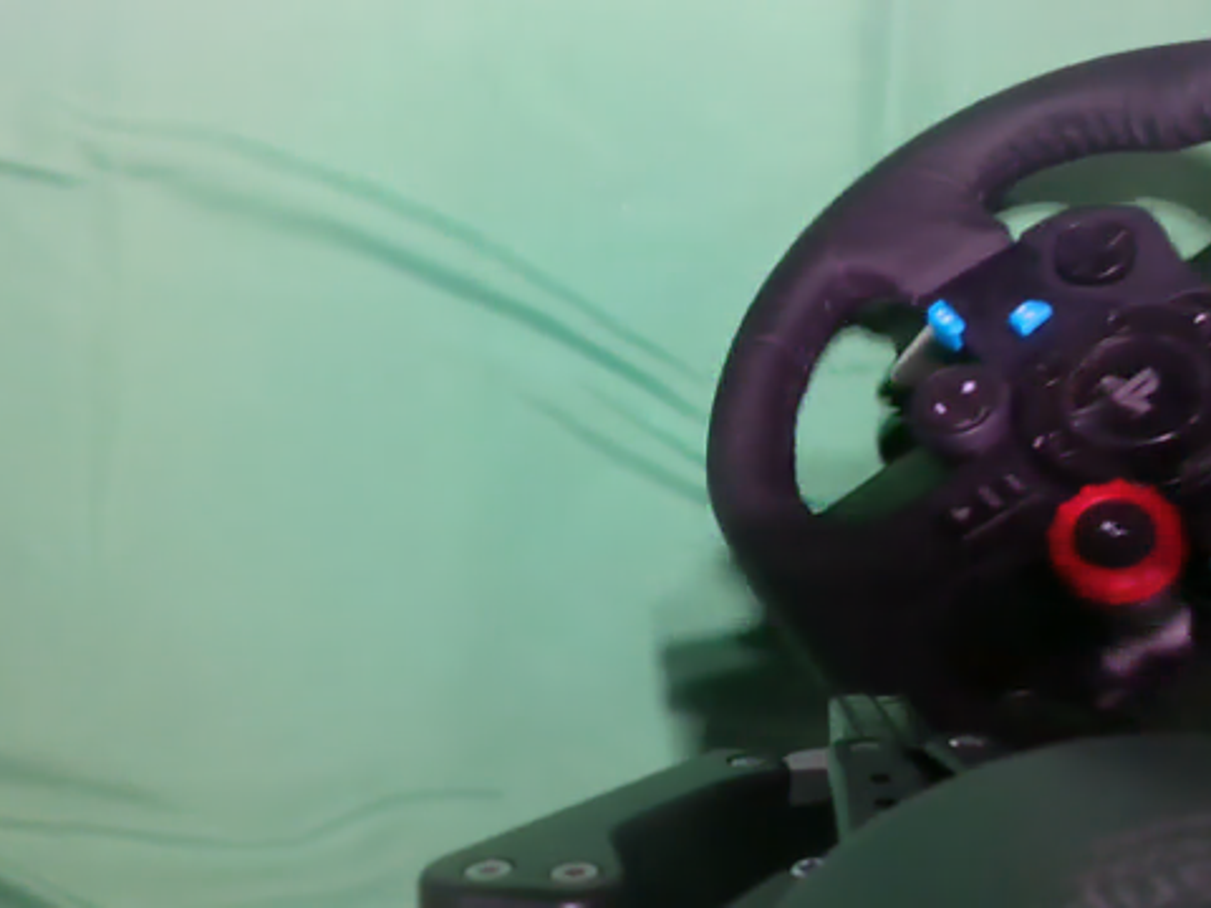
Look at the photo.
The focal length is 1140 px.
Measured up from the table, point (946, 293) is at 11.1 cm.
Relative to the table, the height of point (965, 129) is 8.4 cm.
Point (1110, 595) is 20.3 cm above the table.
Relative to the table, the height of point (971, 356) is 12.0 cm.
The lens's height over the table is 50.9 cm.
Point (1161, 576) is 20.7 cm above the table.
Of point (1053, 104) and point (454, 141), point (1053, 104) is higher.
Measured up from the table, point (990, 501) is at 16.6 cm.
